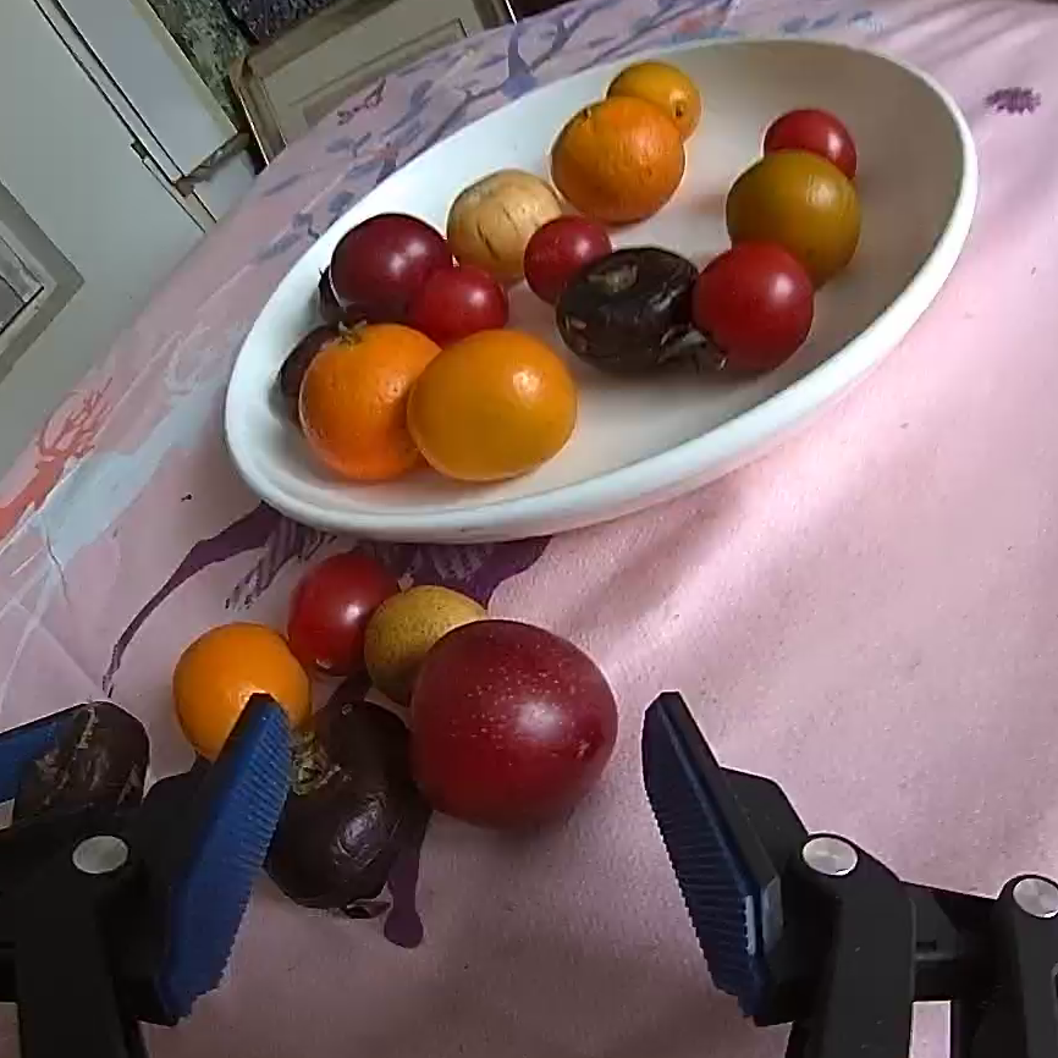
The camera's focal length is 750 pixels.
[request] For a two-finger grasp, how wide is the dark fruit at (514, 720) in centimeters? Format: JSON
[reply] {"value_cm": 3.5}
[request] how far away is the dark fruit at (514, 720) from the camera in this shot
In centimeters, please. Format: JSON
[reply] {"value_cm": 11.9}
